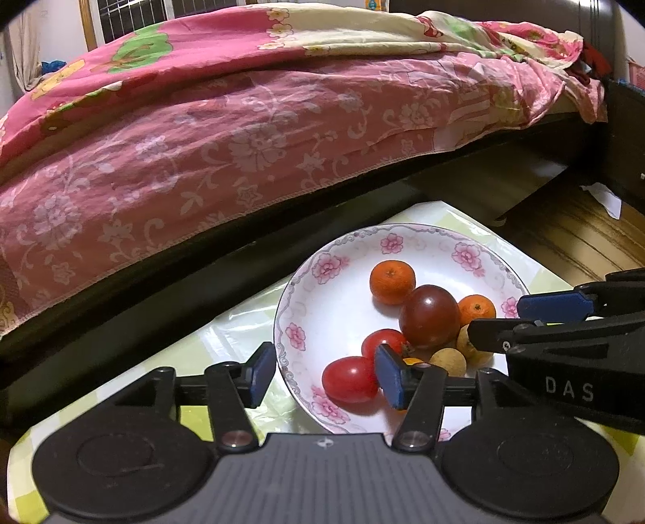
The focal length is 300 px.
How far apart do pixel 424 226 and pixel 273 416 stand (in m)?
0.189

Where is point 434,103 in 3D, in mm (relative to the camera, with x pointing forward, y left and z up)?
(258, -116, 184)

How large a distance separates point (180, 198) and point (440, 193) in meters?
0.276

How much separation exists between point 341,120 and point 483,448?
24.6cm

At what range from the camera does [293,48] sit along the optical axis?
198mm

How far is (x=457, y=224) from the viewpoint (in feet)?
0.922

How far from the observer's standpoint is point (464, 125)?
294 mm

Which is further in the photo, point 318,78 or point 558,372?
point 318,78

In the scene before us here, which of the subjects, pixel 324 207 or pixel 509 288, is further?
pixel 324 207

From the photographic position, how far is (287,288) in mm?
210

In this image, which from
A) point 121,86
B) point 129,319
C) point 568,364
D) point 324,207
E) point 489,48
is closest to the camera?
point 568,364

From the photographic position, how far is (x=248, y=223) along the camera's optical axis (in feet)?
0.762

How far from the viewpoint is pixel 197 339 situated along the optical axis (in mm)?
224

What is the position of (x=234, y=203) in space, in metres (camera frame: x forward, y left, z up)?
(0.215, 0.068, 0.058)

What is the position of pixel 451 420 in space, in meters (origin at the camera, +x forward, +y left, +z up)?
(0.158, -0.078, -0.087)

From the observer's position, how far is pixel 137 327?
20.7 cm

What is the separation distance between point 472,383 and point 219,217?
197 mm

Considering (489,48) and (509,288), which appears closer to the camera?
(509,288)

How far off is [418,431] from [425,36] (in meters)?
0.433

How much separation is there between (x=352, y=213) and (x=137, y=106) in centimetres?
20.8

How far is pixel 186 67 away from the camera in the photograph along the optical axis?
0.167 m

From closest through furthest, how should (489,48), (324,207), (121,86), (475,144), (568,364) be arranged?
(568,364) < (121,86) < (324,207) < (475,144) < (489,48)

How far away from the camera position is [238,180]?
0.208 meters
